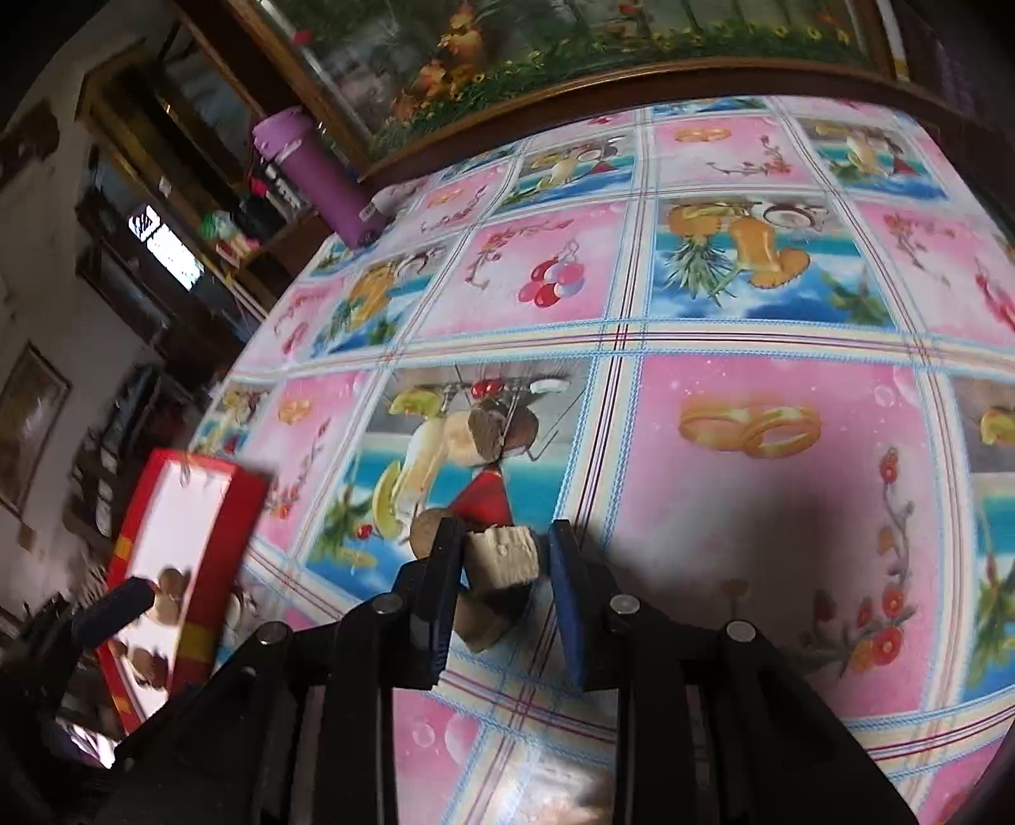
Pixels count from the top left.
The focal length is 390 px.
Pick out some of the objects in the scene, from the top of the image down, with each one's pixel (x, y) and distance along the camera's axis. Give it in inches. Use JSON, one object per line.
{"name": "purple thermos bottle", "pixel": [288, 138], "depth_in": 11.7}
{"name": "brown nut", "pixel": [522, 432], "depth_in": 6.2}
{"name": "brown nut", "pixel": [424, 527], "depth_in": 5.4}

